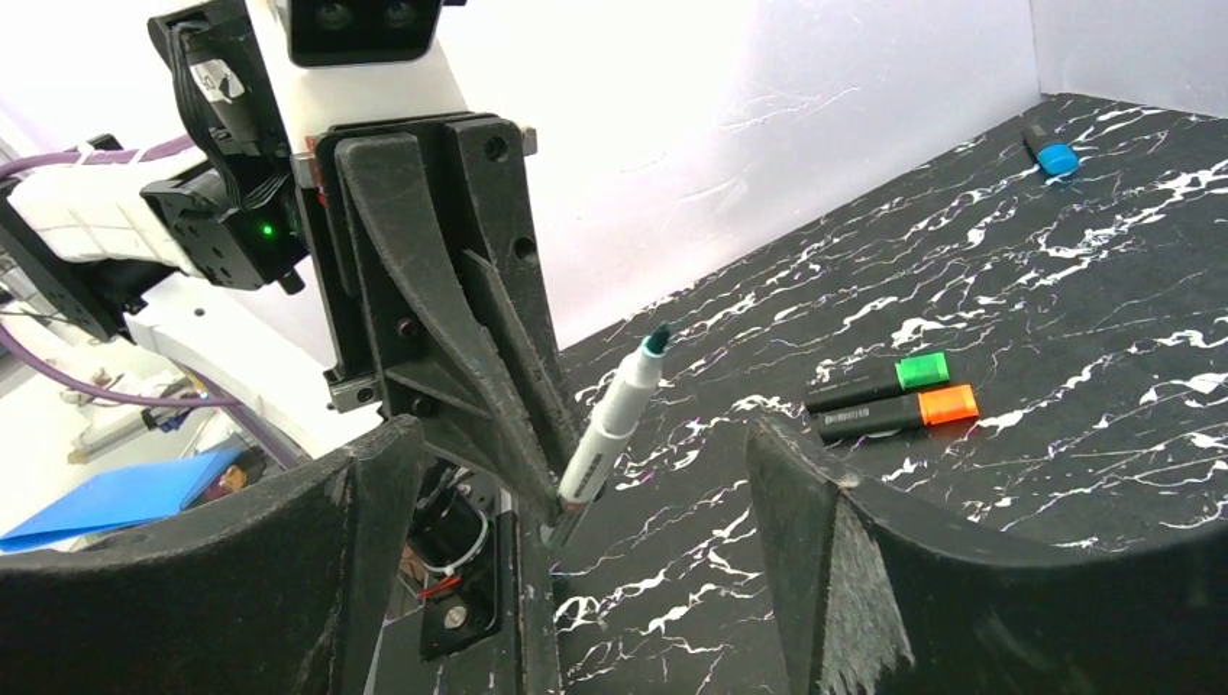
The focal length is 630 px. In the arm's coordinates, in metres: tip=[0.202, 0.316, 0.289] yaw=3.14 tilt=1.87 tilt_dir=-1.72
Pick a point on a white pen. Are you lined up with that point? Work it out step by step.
White pen: pixel (620, 409)
Going straight down, the gripper lands at: (591, 443)
Offset right in the picture ≈ 0.014 m
Offset up in the picture ≈ -0.013 m, ignoring height (the point only appears above the landing spot because of the viewpoint)
Picture right, in the arm's axes = (cos(yaw), sin(yaw)) = (cos(3.14), sin(3.14)) = (-1.000, 0.002)
Picture up, in the arm's axes = (-sin(yaw), cos(yaw)) = (-0.002, -1.000)
Move = offset right · picture right + offset up · picture up = 0.014 · (-1.000, 0.002) + (-0.013) · (-0.002, -1.000) = (-0.014, 0.013) m
Goal = tip + move = (0.202, 0.316) + (-0.014, 0.013) = (0.188, 0.329) m
Length of the move = √((-0.014)² + 0.013²) = 0.019 m
Lined up (within 0.02 m)? 0.019 < 0.02, so yes
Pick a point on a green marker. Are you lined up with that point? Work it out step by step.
Green marker: pixel (881, 382)
Going straight down, the gripper lands at: (591, 443)
Offset right in the picture ≈ 0.124 m
Offset up in the picture ≈ 0.276 m
Picture right, in the arm's axes = (cos(yaw), sin(yaw)) = (cos(3.14), sin(3.14)) = (-1.000, 0.002)
Picture up, in the arm's axes = (-sin(yaw), cos(yaw)) = (-0.002, -1.000)
Move = offset right · picture right + offset up · picture up = 0.124 · (-1.000, 0.002) + 0.276 · (-0.002, -1.000) = (-0.125, -0.276) m
Goal = tip + move = (0.202, 0.316) + (-0.125, -0.276) = (0.077, 0.040) m
Length of the move = √((-0.125)² + (-0.276)²) = 0.303 m
Lined up (within 0.02 m)? 0.303 ≥ 0.02, so no
